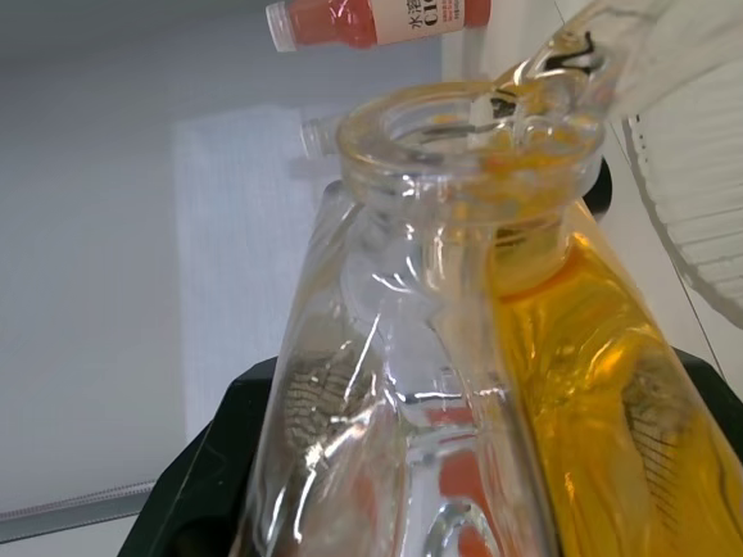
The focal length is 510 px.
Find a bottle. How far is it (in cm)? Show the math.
Location: (361, 25)
Edges: (270, 25), (483, 25)
Span in the image = 483 − 270 = 213 px
True span ≈ 19.1 cm
Distance = focal length × true span ÷ span in the image = 510 × 19.1 ÷ 213 = 45.7 cm
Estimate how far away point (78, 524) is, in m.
0.510
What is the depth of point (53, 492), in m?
0.520
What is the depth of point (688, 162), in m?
0.210
